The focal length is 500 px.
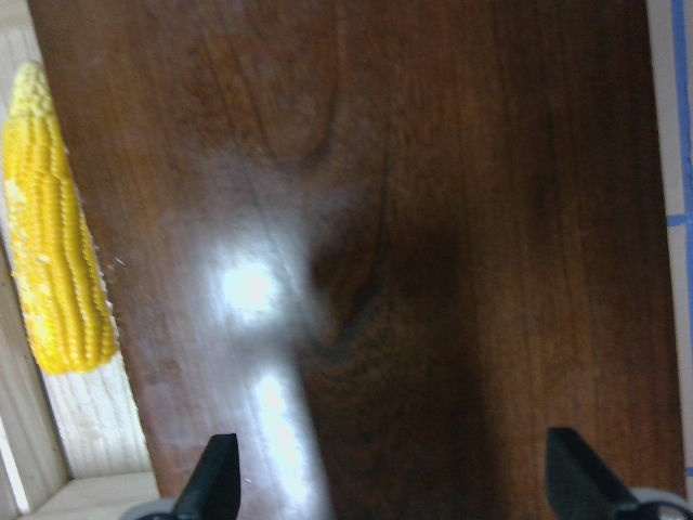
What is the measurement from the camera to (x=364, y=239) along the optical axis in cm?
22.6

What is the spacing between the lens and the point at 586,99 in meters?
0.212

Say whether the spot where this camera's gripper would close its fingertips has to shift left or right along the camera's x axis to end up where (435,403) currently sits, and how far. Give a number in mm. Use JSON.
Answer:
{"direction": "right", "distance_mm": 29}

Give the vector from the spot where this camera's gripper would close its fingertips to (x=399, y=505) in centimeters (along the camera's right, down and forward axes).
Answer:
(1.2, 6.3, 8.8)

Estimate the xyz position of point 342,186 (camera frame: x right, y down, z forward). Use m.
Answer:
(-0.003, -0.033, 0.223)

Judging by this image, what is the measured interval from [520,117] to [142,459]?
0.329 meters

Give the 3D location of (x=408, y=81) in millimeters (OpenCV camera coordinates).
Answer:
(25, -77, 214)

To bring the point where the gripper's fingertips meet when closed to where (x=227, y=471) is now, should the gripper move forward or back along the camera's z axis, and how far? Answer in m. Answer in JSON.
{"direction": "back", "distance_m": 0.027}

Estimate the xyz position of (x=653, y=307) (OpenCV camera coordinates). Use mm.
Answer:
(137, 20, 225)

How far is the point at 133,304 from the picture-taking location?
0.236 m

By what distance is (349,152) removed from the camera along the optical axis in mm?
220

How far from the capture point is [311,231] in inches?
8.93

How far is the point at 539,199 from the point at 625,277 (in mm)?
53

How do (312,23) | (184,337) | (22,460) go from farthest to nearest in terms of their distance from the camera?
(22,460), (184,337), (312,23)

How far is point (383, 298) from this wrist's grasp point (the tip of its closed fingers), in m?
0.081

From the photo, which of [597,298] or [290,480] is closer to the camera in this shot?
[597,298]

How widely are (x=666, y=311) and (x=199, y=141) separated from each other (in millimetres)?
222

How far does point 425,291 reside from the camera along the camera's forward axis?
0.229 m

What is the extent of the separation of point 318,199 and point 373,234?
0.029m

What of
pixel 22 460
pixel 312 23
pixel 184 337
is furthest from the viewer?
pixel 22 460

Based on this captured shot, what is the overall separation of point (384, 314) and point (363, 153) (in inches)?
2.90

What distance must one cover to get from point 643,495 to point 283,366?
0.598ft

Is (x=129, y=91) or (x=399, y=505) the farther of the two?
(x=399, y=505)

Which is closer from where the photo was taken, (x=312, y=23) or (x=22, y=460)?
(x=312, y=23)

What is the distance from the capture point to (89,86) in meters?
0.220

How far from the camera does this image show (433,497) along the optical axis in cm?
24.7

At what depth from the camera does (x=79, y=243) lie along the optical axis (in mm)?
289
